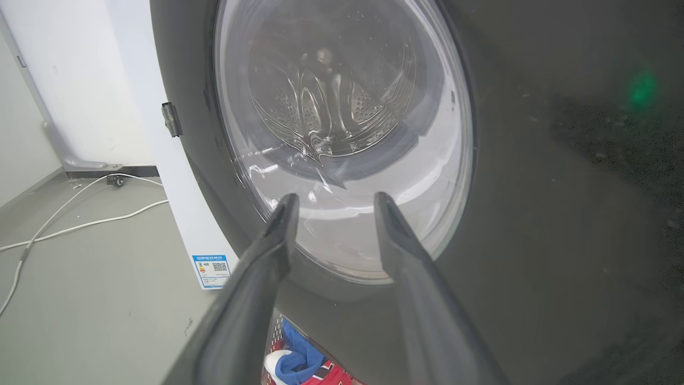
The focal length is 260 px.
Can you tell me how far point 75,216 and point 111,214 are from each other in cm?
12.4

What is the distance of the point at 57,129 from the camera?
3.005ft

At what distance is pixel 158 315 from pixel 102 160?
782 millimetres

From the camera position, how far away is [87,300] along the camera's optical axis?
1.994 ft

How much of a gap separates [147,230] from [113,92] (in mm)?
498

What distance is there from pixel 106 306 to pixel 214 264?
30.3 centimetres

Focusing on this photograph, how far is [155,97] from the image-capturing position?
14.59 inches

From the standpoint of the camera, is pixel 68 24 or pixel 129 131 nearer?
pixel 68 24

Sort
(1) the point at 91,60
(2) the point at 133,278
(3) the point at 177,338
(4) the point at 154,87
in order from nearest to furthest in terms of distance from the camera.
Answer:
1. (4) the point at 154,87
2. (3) the point at 177,338
3. (2) the point at 133,278
4. (1) the point at 91,60

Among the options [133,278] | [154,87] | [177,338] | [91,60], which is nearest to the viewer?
[154,87]

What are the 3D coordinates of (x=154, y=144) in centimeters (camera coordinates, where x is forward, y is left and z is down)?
(41.2, 29.6, -6.5)

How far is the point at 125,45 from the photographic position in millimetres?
334

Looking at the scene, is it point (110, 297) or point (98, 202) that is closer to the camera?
point (110, 297)

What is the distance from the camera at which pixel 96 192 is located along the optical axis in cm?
97.8

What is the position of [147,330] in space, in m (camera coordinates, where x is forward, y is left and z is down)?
(0.557, 0.424, 0.319)

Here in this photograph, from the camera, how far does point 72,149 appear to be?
967 millimetres

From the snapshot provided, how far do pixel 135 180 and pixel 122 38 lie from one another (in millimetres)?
930

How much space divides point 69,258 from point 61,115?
0.55 metres

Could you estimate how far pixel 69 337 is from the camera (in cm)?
53.0

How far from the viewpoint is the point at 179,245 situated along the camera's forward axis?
0.77 metres

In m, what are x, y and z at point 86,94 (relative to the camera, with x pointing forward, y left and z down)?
(0.866, 0.876, -0.315)

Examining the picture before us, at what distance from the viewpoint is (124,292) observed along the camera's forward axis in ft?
2.07

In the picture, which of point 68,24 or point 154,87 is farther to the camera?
point 68,24
